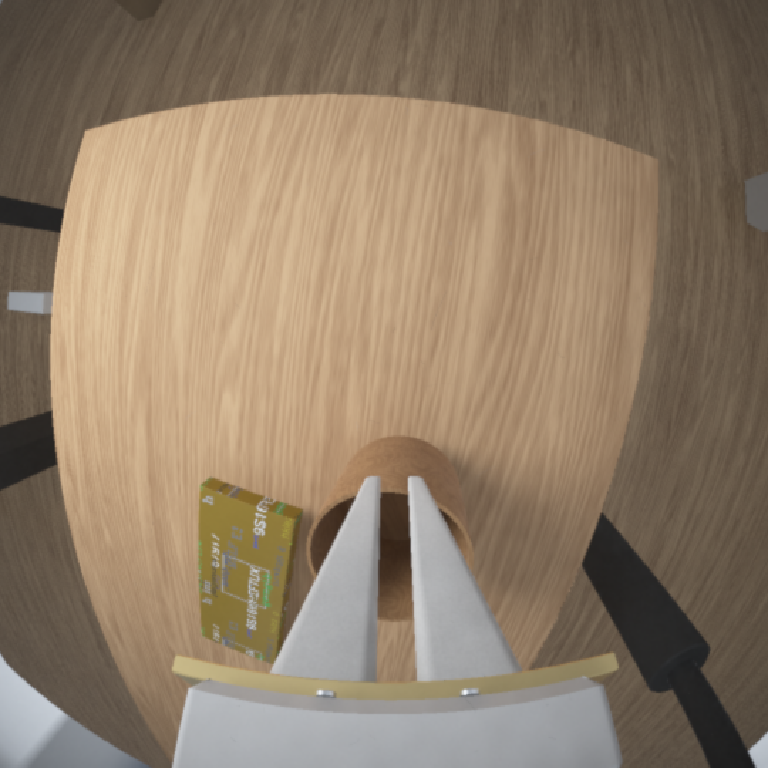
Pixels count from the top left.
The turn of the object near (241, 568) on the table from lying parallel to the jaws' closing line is 77 deg.
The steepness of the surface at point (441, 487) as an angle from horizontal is 90 deg.
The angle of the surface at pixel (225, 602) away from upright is 90 deg.
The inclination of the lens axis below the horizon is 79 deg.
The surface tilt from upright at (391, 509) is 90 deg.
